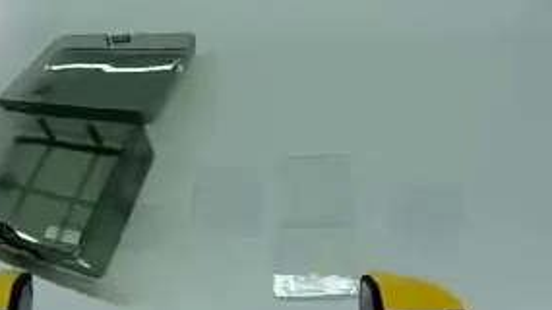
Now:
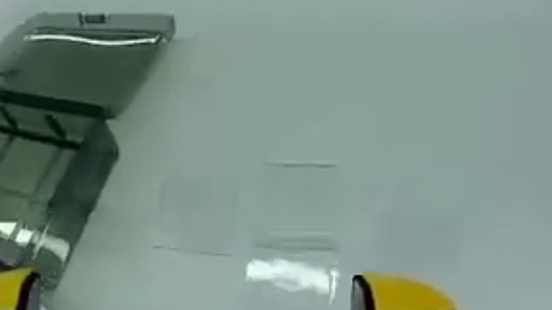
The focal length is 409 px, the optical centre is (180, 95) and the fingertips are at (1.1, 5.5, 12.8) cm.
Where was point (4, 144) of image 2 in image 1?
[42, 154]
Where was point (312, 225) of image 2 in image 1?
[330, 211]
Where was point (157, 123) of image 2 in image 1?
[187, 129]
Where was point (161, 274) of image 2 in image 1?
[198, 260]
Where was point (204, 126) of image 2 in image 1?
[228, 130]
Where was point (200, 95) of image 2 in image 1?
[223, 103]
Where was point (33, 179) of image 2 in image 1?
[74, 184]
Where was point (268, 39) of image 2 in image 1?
[279, 52]
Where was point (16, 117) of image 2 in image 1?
[55, 128]
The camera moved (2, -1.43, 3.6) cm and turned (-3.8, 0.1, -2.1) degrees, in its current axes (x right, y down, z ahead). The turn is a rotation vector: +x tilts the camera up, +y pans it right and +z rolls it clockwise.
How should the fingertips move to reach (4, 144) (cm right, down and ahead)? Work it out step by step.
Same point in image 1: (42, 154)
Lens distortion: too large to triangulate
Estimated depth ≈ 31.8 cm
Right of the camera ≈ -14.6 cm
Down from the camera ≈ 4.1 cm
From the fingertips = (right, down, depth) − fingertips = (-14.6, 4.1, 31.8) − (1.1, 5.5, 12.8) = (-15.7, -1.4, 19.0) cm
Would closing now pinch that exact spot? no
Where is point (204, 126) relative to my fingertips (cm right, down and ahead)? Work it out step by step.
Same point in image 1: (228, 130)
Lens distortion: small
With the camera's turn undone = (228, 130) rotated by (3.8, -0.1, 2.1) degrees = (226, 105)
Parallax in x = 226 − 204 = 22 px
Pixels from centre = 226 − 180 = 46 px
Depth = (focal length × move right − pixels from centre × move ahead) ÷ parallax = (409 × 2 − 46 × 3.6) ÷ 22 = (818 − 165.6) ÷ 22 = 652.4 ÷ 22 = 29.7 cm
Right of the camera = (x − centre x) × depth ÷ focal length = (204 − 180) × 29.7 ÷ 409 = 1.7 cm
Down from the camera = (y − centre y) × depth ÷ focal length = (126 − 95) × 29.7 ÷ 409 = 2.3 cm
From the fingertips = (right, down, depth) − fingertips = (1.7, 2.3, 29.7) − (1.1, 5.5, 12.8) = (0.6, -3.2, 16.9) cm
Would closing now pinch that exact spot? no
